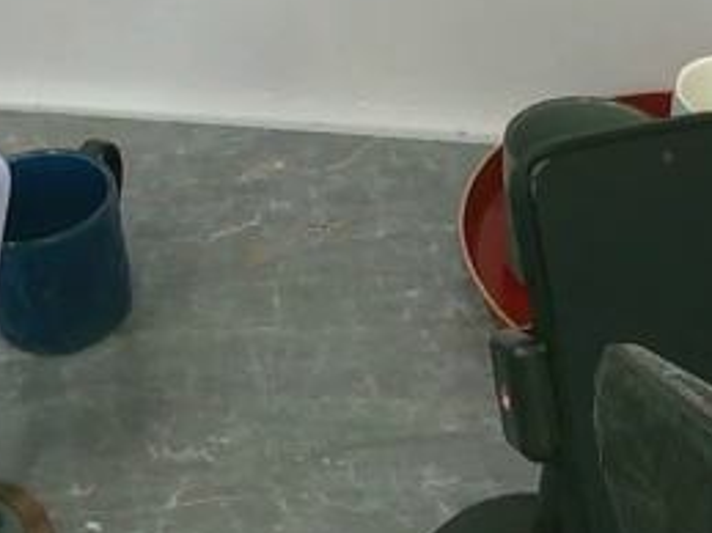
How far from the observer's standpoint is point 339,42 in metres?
0.761

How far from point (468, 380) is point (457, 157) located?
20.8cm

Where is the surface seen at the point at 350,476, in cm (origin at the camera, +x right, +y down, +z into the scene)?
(-0.3, 10.3, 53.2)

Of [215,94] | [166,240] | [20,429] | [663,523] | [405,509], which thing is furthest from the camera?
[215,94]

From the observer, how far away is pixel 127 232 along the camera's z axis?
68.8 cm

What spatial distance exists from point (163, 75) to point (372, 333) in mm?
310

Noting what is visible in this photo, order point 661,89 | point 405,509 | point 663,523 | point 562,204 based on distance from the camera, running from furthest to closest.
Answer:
point 661,89
point 405,509
point 562,204
point 663,523

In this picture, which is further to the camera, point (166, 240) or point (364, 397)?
point (166, 240)

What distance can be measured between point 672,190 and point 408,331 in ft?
1.035

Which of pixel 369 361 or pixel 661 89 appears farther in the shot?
pixel 661 89

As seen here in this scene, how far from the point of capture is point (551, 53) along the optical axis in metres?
0.739

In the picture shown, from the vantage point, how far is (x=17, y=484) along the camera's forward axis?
1.749 feet

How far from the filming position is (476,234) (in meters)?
0.653

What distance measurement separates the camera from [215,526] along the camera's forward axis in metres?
0.512

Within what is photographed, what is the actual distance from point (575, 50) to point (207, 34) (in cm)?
26.3

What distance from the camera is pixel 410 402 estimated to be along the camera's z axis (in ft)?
1.862

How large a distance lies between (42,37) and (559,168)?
0.603 metres

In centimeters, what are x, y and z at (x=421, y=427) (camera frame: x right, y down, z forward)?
(3.3, 8.2, 55.4)

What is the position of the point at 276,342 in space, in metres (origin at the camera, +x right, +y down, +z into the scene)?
(-0.045, 0.042, 0.605)

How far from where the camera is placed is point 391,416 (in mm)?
561

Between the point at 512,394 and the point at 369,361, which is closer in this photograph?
the point at 512,394

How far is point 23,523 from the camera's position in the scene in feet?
1.658

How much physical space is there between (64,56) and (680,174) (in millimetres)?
611
